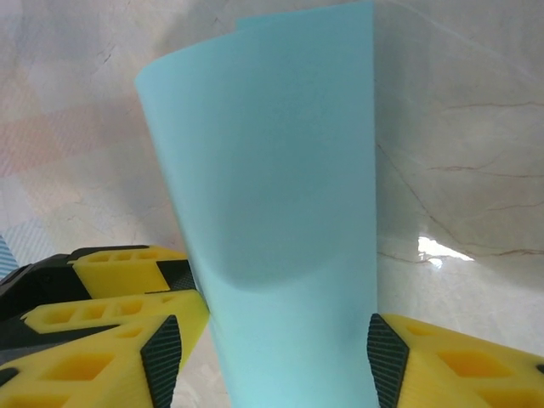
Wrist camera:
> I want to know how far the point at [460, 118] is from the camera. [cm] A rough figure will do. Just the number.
9
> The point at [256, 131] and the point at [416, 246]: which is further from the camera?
point at [416, 246]
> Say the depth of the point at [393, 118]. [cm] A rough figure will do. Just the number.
10
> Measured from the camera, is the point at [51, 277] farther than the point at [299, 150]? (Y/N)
Y.
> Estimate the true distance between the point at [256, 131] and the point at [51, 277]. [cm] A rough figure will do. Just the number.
14
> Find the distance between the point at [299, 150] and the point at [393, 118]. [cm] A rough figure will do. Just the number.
3
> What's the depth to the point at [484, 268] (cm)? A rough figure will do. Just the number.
10
